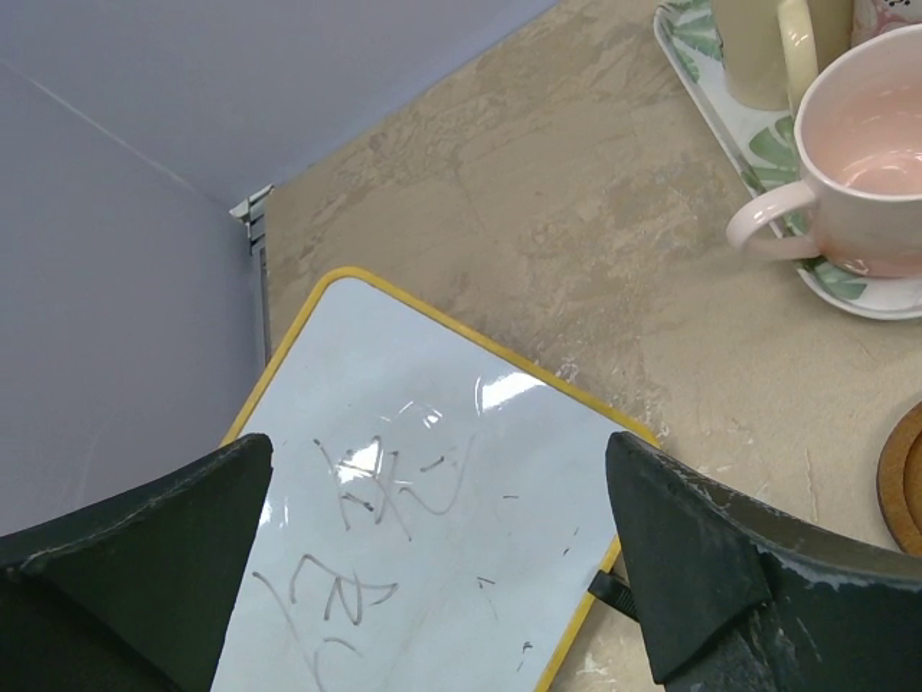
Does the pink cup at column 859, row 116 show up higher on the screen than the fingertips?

Yes.

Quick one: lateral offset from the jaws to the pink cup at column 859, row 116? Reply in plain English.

About 208 mm right.

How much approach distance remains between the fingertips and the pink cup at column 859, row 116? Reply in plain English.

I'd say 195 mm.

